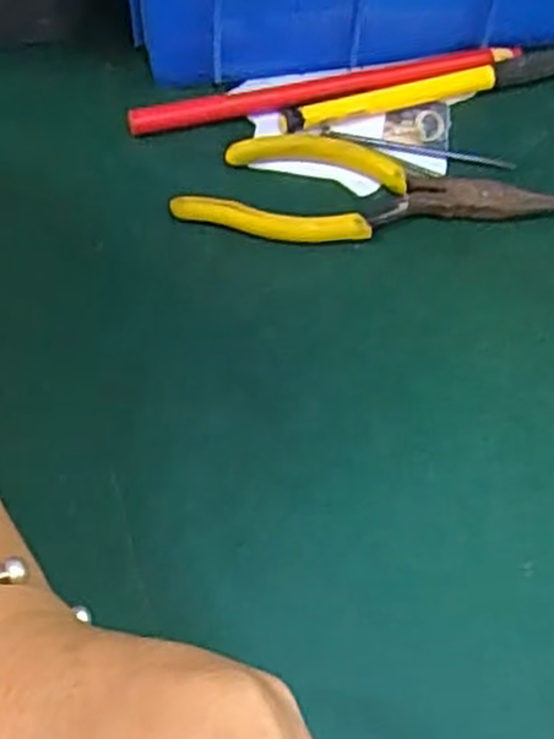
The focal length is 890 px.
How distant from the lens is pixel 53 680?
0.154m

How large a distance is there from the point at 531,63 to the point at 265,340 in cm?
17.2

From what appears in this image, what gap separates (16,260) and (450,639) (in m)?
0.198

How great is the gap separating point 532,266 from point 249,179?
109mm

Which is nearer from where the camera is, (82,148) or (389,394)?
(389,394)

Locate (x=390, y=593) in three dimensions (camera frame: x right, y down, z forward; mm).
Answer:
(32, 64, 252)

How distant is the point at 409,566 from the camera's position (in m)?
0.256

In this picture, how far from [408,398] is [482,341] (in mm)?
35

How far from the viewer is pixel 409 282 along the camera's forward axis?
1.034 feet

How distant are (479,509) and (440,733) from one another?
67 millimetres

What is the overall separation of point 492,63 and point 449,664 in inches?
9.46

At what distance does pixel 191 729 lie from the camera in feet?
0.469

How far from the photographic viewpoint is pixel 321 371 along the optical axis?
0.296 metres

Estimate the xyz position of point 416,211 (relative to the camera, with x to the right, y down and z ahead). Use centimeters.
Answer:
(5.0, -5.7, 32.5)

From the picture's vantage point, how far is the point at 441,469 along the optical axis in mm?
276

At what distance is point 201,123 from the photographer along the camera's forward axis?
1.140ft

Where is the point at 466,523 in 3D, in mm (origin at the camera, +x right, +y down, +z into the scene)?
(57, 46, 264)

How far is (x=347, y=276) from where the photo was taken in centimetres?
31.7

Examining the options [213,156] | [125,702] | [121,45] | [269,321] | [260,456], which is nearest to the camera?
[125,702]

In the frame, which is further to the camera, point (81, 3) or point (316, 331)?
point (81, 3)

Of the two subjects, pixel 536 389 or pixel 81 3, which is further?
pixel 81 3

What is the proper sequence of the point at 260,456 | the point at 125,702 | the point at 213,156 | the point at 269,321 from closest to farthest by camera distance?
the point at 125,702, the point at 260,456, the point at 269,321, the point at 213,156

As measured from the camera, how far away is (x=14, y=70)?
0.367 metres
